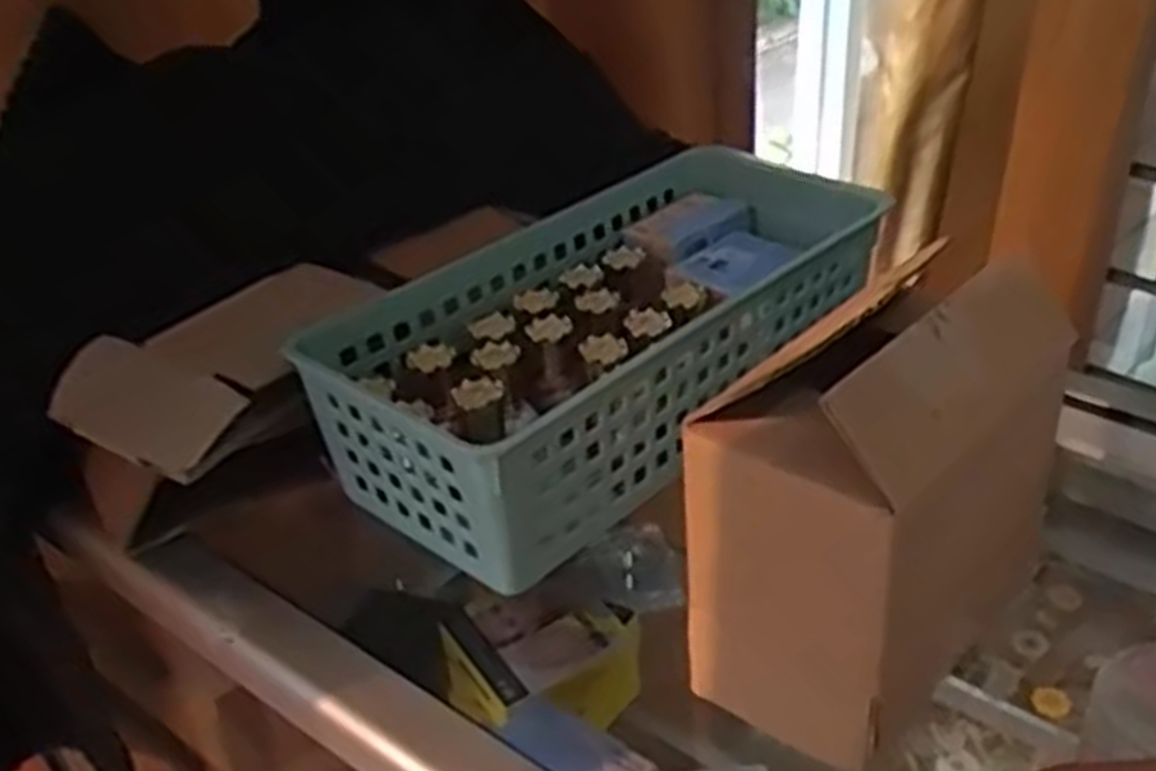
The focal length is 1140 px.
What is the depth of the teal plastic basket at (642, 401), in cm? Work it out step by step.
Edge pixels: (332, 471), (888, 206)
Physical span ≈ 30.5 cm
Span in pixels = √((888 − 332)² + (471 − 206)²) = 616 px
Depth = focal length × physical span / span in pixels = 1140 × 30.5 / 616 = 56.4 cm
